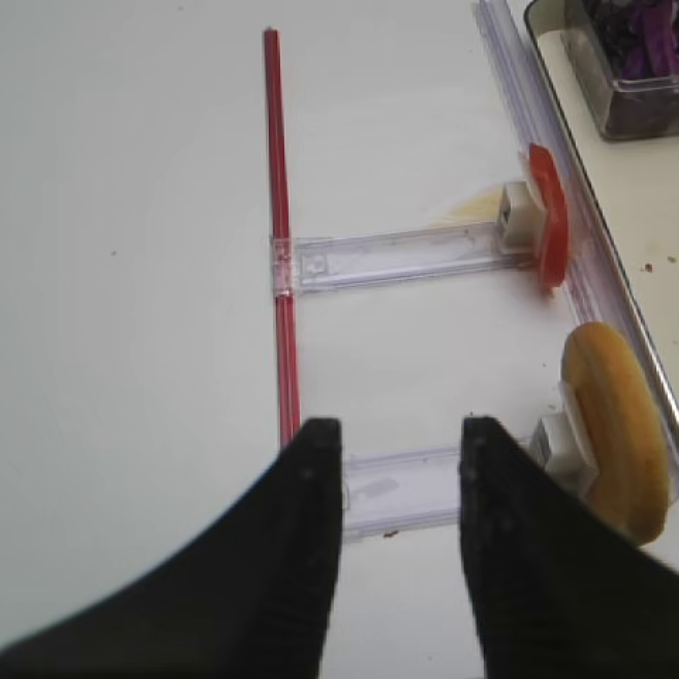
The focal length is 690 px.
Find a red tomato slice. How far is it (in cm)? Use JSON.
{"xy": [555, 244], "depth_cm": 34.0}
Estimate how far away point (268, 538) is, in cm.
7.8
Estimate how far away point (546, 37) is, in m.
0.485
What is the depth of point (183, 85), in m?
0.471
